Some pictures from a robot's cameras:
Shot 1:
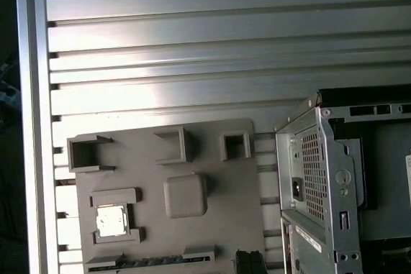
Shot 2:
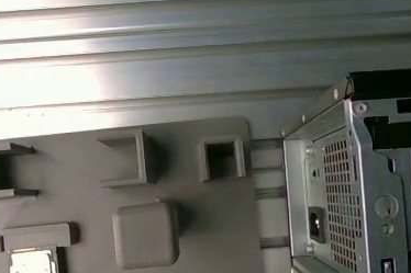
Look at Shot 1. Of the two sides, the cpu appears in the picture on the left.
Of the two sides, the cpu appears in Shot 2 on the left.
